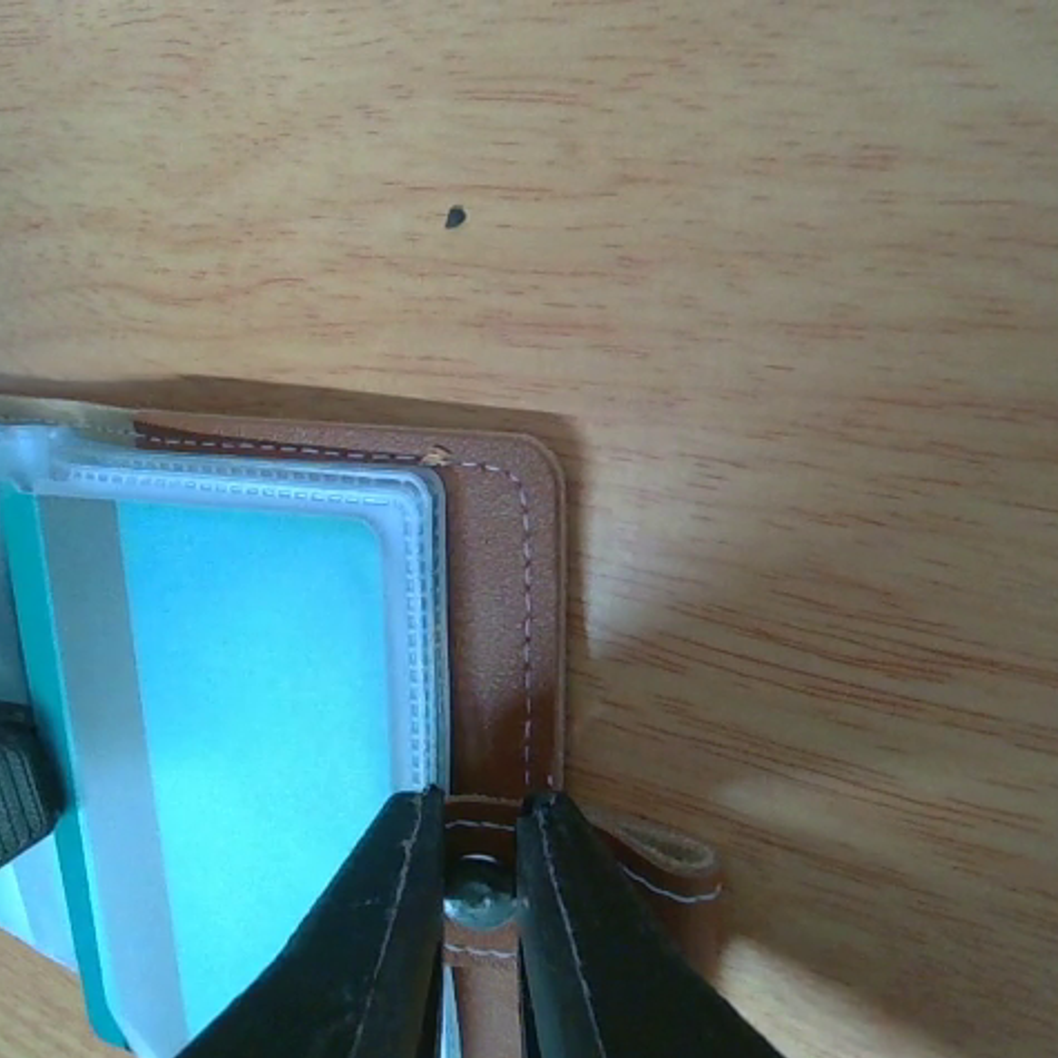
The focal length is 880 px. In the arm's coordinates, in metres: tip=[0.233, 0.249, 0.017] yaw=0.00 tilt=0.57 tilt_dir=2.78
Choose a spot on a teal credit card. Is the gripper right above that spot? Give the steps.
Teal credit card: pixel (221, 644)
Where the gripper would land: (480, 838)
Offset right in the image ≈ -0.033 m
Offset up in the image ≈ 0.017 m
Image right, in the arm's axes = (cos(yaw), sin(yaw)) = (cos(0.00), sin(0.00)) = (1.000, 0.000)
Image up, in the arm's axes = (-sin(yaw), cos(yaw)) = (0.000, 1.000)
Move = offset right × image right + offset up × image up = -0.033 × (1.000, 0.000) + 0.017 × (0.000, 1.000) = (-0.033, 0.017) m
Goal = tip + move = (0.233, 0.249) + (-0.033, 0.017) = (0.200, 0.266) m
Distance to move = √((-0.033)² + 0.017²) = 0.037 m
Lined up (within 0.02 m)? 0.037 ≥ 0.02, so no
